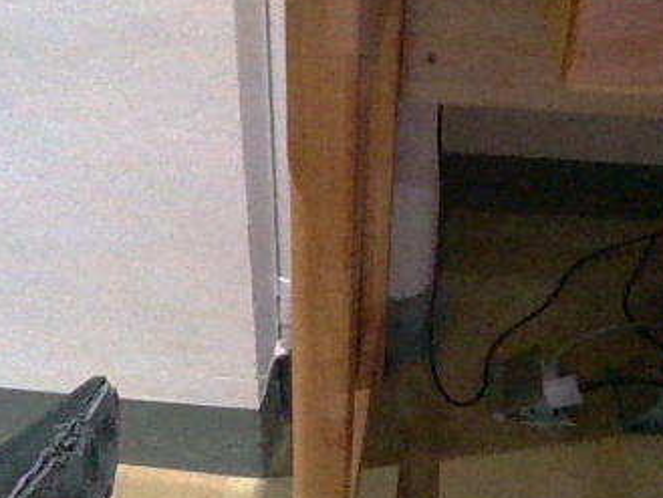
**Camera-to-desk leg at pixel (327, 353) range (meters)? Format: JSON**
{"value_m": 0.492}

**Given the spot at (99, 73) and the spot at (252, 343), return the one farther from the camera. Format: JSON**
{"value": "spot at (252, 343)"}

**Please report the distance between the lens and the spot at (627, 81). I need it in meters. Format: JSON**
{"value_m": 0.379}

